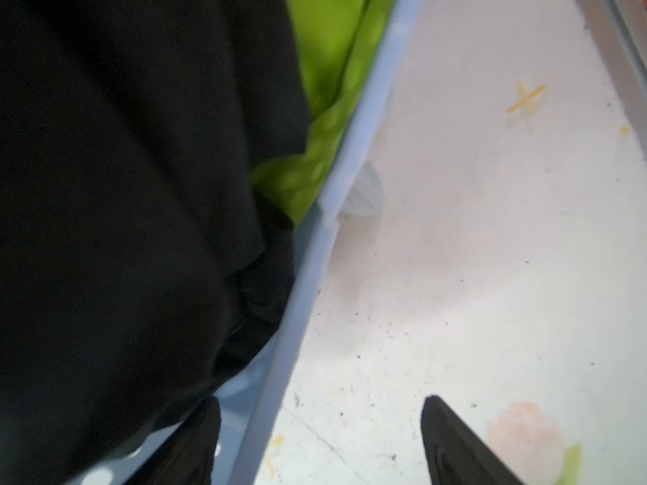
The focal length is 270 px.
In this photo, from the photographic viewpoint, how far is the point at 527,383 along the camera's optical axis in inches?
5.65

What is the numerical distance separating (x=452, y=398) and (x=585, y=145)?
0.146m

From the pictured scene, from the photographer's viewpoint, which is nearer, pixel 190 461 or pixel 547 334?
pixel 190 461

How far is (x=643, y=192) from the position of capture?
5.81 inches

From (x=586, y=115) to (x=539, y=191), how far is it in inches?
1.78

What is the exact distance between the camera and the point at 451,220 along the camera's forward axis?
147 mm

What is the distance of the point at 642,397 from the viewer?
142 mm

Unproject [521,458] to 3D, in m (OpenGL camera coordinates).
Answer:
(0.107, -0.109, -0.141)

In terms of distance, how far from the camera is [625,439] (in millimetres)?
141

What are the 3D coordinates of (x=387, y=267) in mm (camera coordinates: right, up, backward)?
(34, -13, -147)

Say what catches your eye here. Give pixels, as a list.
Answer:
- light-blue perforated plastic basket (311, 269)

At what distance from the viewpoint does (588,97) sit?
0.490 ft

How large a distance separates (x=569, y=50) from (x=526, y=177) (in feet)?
0.219

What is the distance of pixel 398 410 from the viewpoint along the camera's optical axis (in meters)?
0.144

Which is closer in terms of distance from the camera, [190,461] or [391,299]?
[190,461]

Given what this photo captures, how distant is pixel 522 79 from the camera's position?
5.90 inches

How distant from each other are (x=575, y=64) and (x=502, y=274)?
111 millimetres
